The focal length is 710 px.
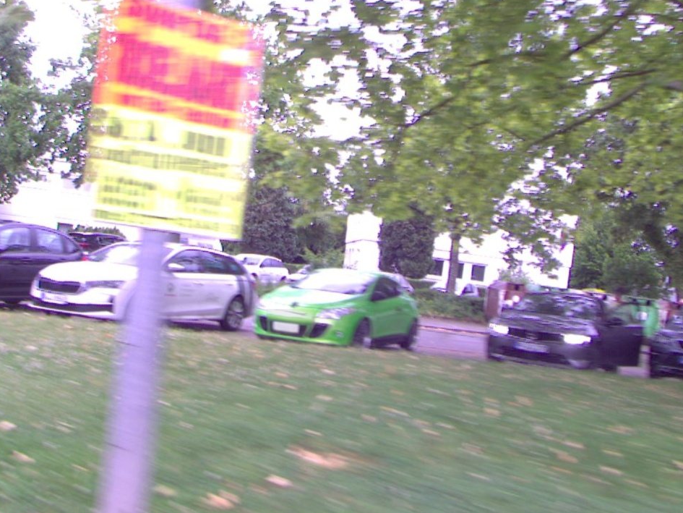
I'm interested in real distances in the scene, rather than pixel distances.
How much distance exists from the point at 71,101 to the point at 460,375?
1839 centimetres

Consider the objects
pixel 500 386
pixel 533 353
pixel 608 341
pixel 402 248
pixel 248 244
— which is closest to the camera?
pixel 500 386

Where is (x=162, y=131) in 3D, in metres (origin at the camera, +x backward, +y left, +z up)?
(-2.79, 0.70, 0.47)

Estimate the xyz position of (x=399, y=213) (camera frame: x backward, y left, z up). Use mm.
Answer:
(-11883, -950, 693)

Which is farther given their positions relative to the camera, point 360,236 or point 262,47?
point 360,236

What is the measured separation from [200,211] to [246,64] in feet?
2.04

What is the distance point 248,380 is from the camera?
5946 mm

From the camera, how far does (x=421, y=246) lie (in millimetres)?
43615

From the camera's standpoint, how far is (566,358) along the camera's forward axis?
11164 millimetres

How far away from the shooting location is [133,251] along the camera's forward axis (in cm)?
277

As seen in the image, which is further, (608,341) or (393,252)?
(393,252)

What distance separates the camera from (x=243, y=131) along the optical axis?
9.85 ft

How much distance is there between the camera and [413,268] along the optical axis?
43.2m

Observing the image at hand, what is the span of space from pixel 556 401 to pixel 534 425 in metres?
1.35

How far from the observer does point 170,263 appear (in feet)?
9.10

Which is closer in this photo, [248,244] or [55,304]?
[55,304]

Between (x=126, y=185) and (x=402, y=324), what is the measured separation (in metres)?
10.6

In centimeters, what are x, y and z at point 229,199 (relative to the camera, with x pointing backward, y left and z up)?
(-294, 46, 23)

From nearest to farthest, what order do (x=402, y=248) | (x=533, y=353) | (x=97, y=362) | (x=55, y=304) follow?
(x=97, y=362) → (x=55, y=304) → (x=533, y=353) → (x=402, y=248)

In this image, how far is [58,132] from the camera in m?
23.6

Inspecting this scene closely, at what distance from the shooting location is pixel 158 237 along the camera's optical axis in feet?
9.26

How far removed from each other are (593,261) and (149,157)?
2468 inches

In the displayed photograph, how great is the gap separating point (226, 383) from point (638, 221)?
26580 mm
